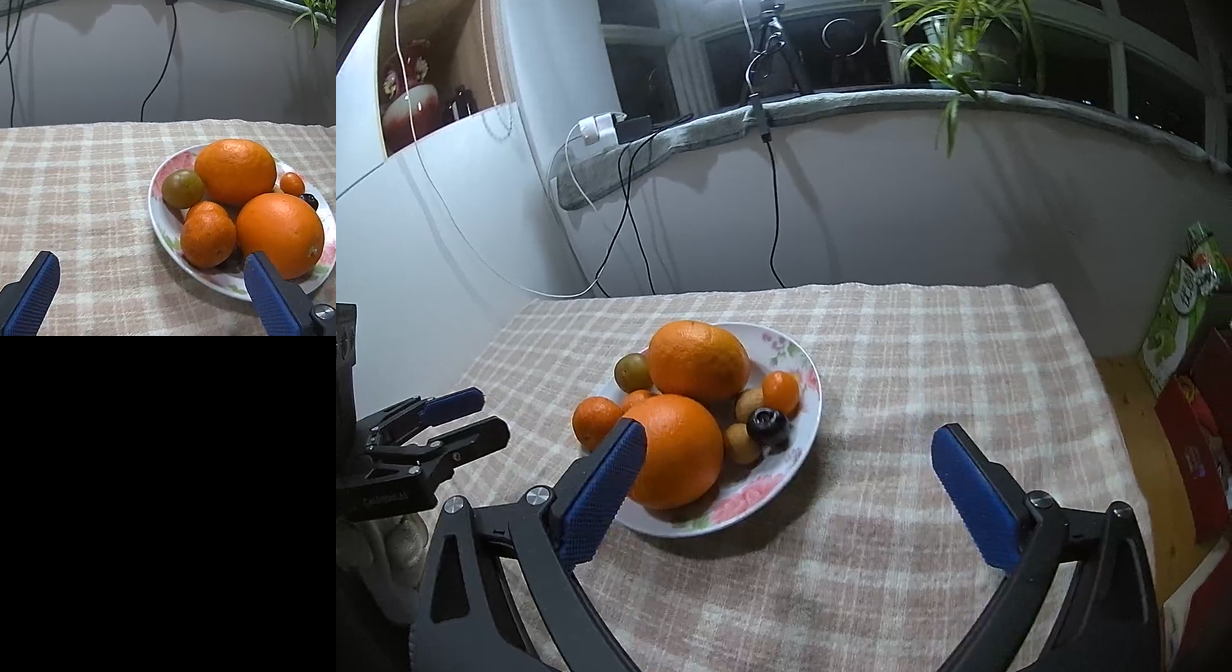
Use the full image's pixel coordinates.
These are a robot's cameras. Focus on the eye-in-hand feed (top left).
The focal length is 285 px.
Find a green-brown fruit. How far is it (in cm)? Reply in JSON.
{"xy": [182, 189], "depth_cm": 22.1}
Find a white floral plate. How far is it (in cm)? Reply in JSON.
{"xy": [327, 269], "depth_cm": 18.9}
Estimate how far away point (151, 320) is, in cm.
18.2
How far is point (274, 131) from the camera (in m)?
0.405
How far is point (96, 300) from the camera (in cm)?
19.1
